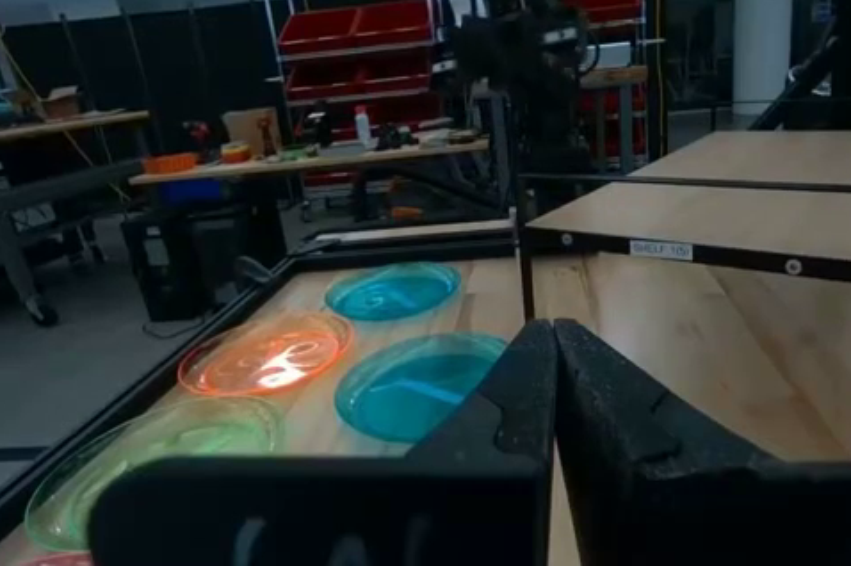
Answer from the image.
Operator: Give me the fingertip distance to the blue plate at pixel (406, 387). [centimetres] A rough figure will do.
Robot: 39
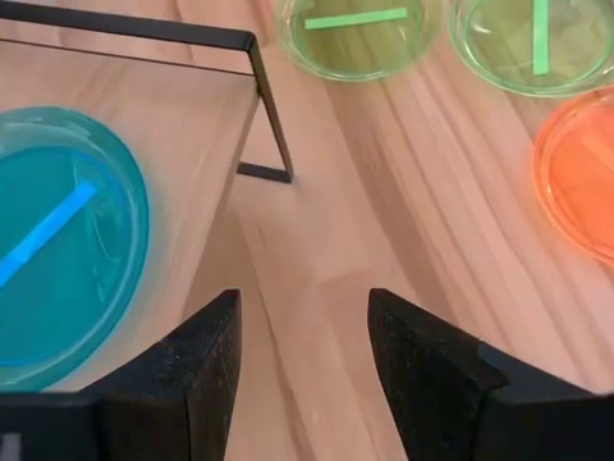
Operator: Give me the fingertip distance to the orange plate at pixel (608, 170). [centimetres] A rough figure will do.
Robot: 35
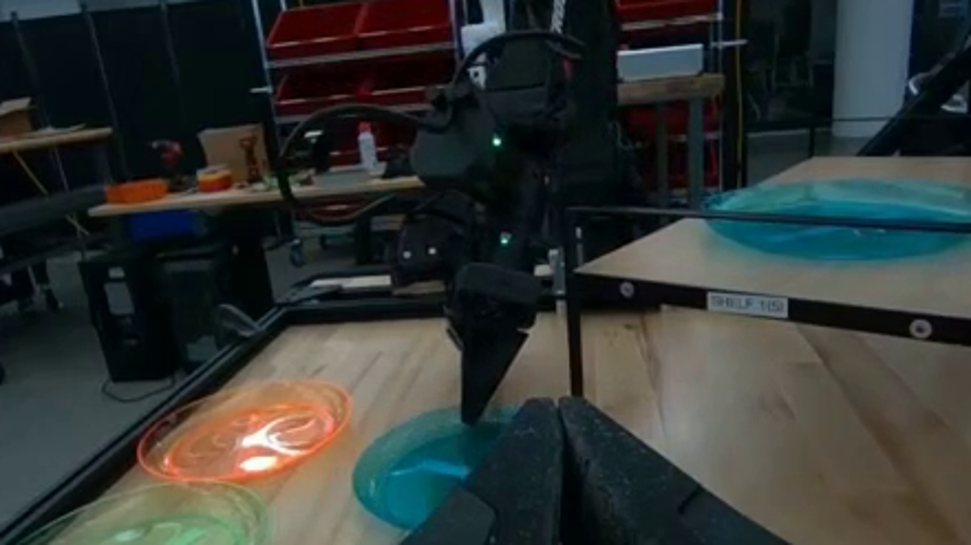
Operator: Give me the fingertip distance to the blue plate at pixel (910, 199). [centimetres] A rough figure will do.
Robot: 35
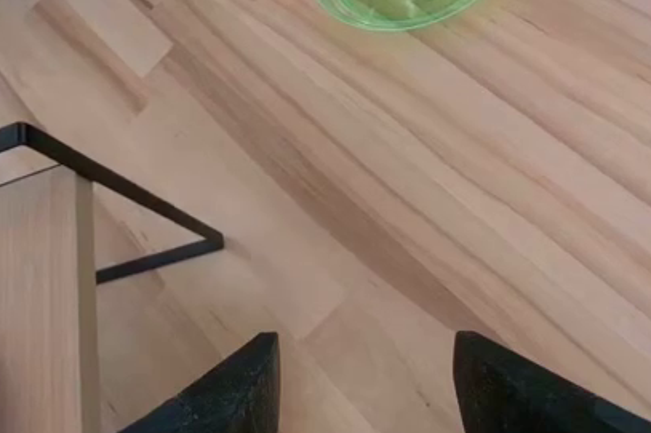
Operator: Give me the fingertip distance to the green plate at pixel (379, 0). [centimetres] A rough figure will do.
Robot: 36
